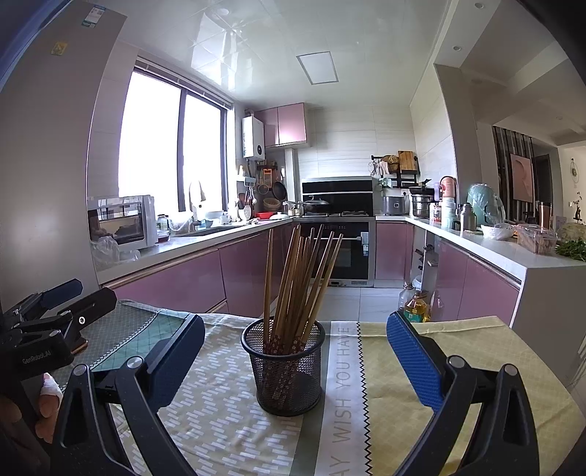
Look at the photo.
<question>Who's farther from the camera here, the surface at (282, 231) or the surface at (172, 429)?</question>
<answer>Between the surface at (282, 231) and the surface at (172, 429), the one lying at greater depth is the surface at (282, 231).</answer>
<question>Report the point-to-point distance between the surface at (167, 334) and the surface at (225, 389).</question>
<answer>A straight line from the surface at (167, 334) to the surface at (225, 389) would be 19.7 centimetres long.</answer>
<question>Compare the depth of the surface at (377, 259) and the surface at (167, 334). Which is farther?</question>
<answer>Of the pair the surface at (377, 259) and the surface at (167, 334), the one farther out is the surface at (377, 259).</answer>
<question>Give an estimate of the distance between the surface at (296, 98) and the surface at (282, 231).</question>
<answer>The straight-line distance between the surface at (296, 98) and the surface at (282, 231) is 166.3 centimetres.</answer>
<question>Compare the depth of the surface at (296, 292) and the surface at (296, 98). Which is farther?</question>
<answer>Of the surface at (296, 292) and the surface at (296, 98), the one sitting further away is the surface at (296, 98).</answer>
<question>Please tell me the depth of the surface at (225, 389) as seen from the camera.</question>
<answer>The range from the camera to the surface at (225, 389) is 25.1 centimetres.</answer>
